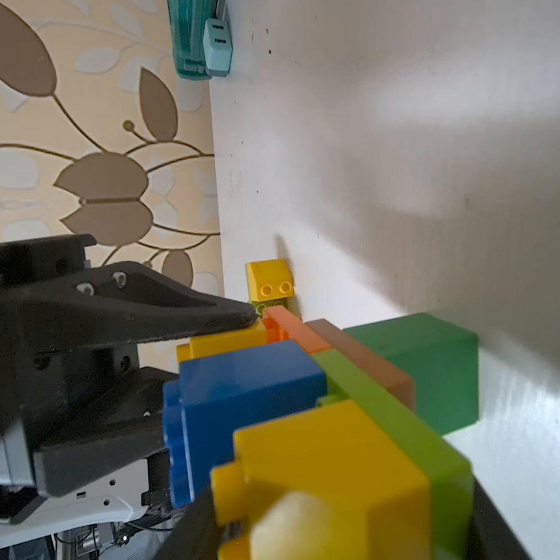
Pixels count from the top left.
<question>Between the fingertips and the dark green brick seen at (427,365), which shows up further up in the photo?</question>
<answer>In the photo, the dark green brick seen at (427,365) appears further up.</answer>
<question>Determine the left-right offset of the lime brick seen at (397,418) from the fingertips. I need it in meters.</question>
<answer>Approximately 0.014 m to the right.</answer>
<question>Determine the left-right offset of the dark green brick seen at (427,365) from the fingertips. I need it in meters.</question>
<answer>Approximately 0.031 m to the right.</answer>
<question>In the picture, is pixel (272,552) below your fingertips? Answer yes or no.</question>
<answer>Yes.</answer>
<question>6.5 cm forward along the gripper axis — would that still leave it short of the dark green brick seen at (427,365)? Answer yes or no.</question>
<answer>No.</answer>
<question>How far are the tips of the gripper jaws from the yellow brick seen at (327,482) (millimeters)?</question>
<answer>I'd put it at 33 mm.</answer>
